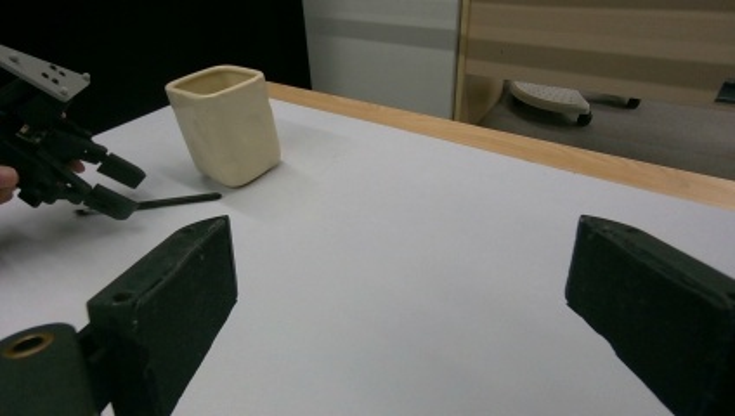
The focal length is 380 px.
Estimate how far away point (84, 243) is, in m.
0.36
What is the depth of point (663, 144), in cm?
157.5
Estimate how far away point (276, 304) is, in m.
0.28
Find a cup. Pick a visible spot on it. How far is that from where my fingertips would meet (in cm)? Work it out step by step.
Where the fingertips would meet: pixel (396, 229), depth ≈ 11.2 cm
Cup: pixel (226, 127), depth ≈ 36.8 cm
Ahead = object depth - fingertip depth = 36.8 - 11.2 = 25.6 cm
Right of the fingertips ≈ -14.6 cm
Down from the fingertips ≈ -8.5 cm
Straight-line distance = √(ahead² + right² + down²) = √(25.6² + (-14.6)² + (-8.5)²) = 30.7 cm
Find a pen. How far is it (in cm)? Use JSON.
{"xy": [175, 201], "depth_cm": 39.7}
